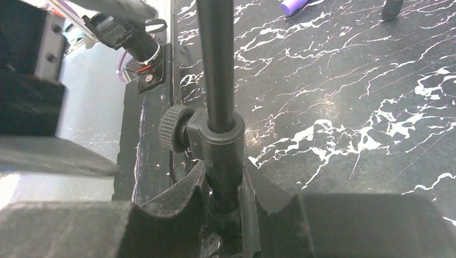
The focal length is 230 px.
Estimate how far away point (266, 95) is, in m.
0.348
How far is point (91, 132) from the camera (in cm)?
52.0
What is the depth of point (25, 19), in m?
0.146
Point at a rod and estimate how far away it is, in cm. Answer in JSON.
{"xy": [215, 14], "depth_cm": 6.7}
